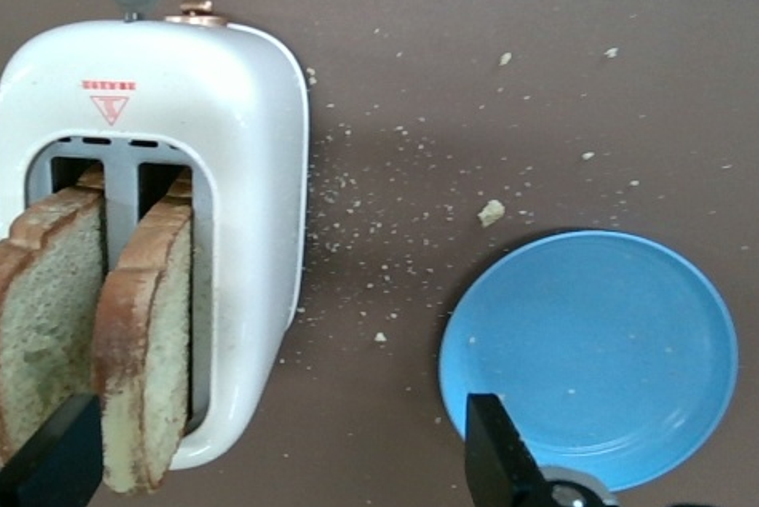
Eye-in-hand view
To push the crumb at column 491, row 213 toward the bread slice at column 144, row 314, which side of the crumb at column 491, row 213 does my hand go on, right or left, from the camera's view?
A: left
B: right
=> B: right
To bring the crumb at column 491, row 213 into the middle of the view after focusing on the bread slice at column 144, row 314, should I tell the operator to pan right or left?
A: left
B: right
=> B: right
